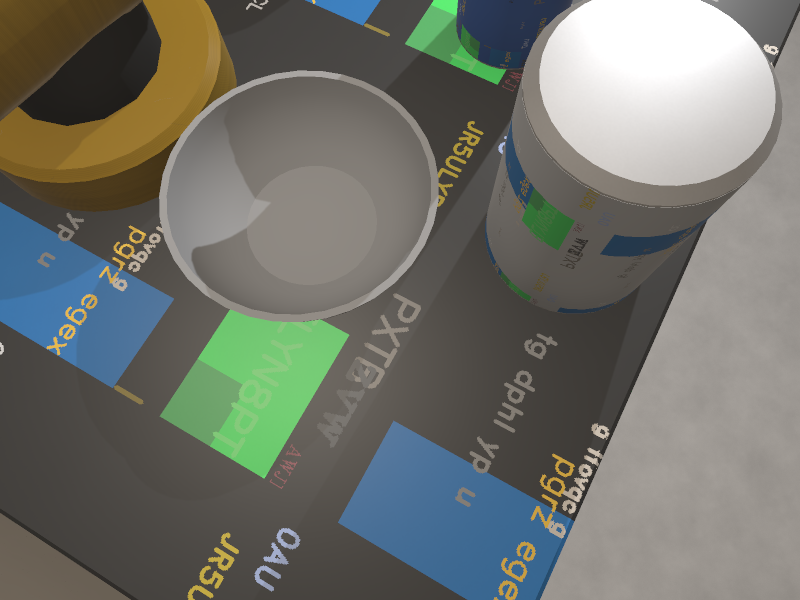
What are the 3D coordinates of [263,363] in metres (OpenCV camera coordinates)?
(-0.058, 0.027, 0.267)

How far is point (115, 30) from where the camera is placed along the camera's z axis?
0.790ft

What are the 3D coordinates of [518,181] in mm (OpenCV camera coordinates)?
(39, -39, 205)

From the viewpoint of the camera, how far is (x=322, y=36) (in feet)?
1.047

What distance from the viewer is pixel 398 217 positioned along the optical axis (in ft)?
0.896

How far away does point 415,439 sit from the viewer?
0.256m

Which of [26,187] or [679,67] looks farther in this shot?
[26,187]

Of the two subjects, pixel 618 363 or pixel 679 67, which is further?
pixel 618 363

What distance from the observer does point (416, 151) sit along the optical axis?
261mm

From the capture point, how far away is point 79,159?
260mm

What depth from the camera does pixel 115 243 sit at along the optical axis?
0.286 m

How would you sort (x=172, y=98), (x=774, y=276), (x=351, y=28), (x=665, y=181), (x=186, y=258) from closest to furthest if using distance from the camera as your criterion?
(x=665, y=181)
(x=186, y=258)
(x=172, y=98)
(x=351, y=28)
(x=774, y=276)

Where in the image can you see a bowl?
(299,196)

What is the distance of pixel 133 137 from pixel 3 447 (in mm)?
139

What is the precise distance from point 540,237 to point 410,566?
134 mm

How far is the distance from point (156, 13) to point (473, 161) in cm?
15.8

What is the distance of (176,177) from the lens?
257 millimetres

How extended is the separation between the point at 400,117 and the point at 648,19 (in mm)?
106
